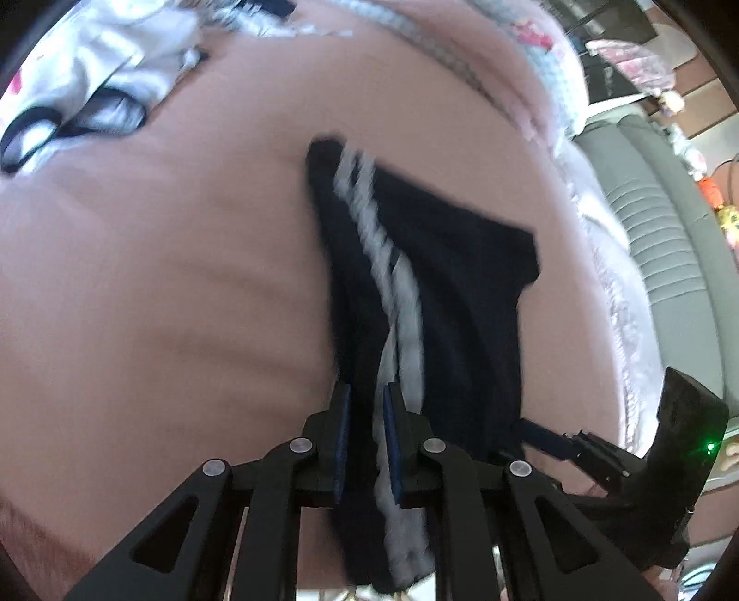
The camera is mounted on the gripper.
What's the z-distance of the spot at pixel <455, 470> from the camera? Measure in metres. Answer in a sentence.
The spot at pixel <455, 470> appears at a camera distance of 0.060 metres.
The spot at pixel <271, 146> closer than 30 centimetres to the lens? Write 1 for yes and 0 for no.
1
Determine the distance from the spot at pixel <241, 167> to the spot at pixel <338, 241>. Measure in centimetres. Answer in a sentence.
In the real scene, the spot at pixel <241, 167> and the spot at pixel <338, 241> are separated by 8.2 centimetres, point to point.
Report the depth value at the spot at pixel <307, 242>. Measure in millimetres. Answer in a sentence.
Along the camera's viewing axis, the spot at pixel <307, 242> is 148 millimetres out.
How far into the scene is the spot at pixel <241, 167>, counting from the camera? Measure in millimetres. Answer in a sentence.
The distance from the camera to the spot at pixel <241, 167> is 142 millimetres.
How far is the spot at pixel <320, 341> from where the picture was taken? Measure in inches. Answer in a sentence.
Measured from the camera, the spot at pixel <320, 341> is 5.3 inches away.
